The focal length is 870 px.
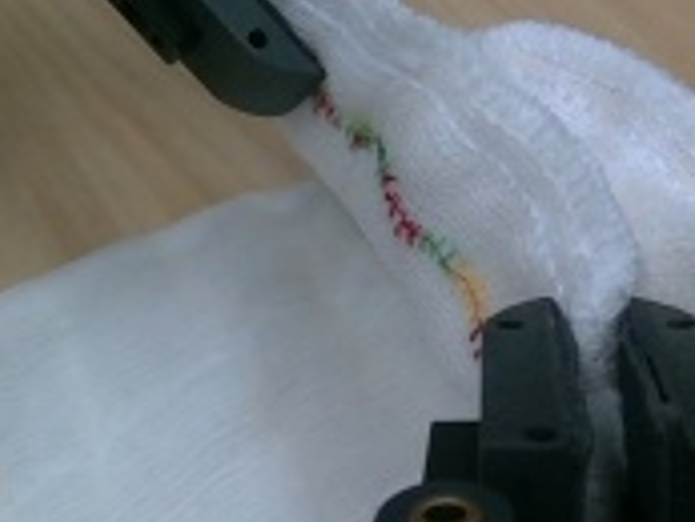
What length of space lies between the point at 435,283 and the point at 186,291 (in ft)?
0.365

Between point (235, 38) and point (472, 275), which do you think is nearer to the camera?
point (472, 275)

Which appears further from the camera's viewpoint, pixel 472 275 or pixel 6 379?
pixel 6 379

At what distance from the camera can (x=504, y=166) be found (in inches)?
4.42

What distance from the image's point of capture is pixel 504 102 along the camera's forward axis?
0.118 meters

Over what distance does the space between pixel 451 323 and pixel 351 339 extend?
90 mm

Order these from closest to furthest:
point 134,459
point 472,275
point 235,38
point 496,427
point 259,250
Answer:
1. point 496,427
2. point 472,275
3. point 235,38
4. point 134,459
5. point 259,250

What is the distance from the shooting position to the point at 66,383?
0.205 metres

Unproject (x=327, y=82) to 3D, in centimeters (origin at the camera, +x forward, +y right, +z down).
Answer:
(14.6, -0.2, -2.9)

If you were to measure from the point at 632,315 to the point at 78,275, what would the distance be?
15.8 cm

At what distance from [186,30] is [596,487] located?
0.101 meters

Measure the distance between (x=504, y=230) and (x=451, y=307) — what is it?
1.3 cm

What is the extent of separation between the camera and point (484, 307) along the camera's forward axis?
10.8 cm

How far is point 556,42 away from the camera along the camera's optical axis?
0.438 feet

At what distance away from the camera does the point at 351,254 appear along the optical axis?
0.722 feet

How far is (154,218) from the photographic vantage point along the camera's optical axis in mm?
233

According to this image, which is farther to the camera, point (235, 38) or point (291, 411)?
point (291, 411)

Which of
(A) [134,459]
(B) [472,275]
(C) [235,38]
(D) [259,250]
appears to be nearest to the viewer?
(B) [472,275]

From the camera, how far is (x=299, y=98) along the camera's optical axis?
15.1 centimetres

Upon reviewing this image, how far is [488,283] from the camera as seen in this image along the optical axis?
10.9cm

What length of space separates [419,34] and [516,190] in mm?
35

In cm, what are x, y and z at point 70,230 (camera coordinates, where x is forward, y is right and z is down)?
(23.2, -6.6, -0.7)

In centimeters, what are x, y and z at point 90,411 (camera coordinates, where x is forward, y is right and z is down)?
(20.0, -5.4, 3.3)
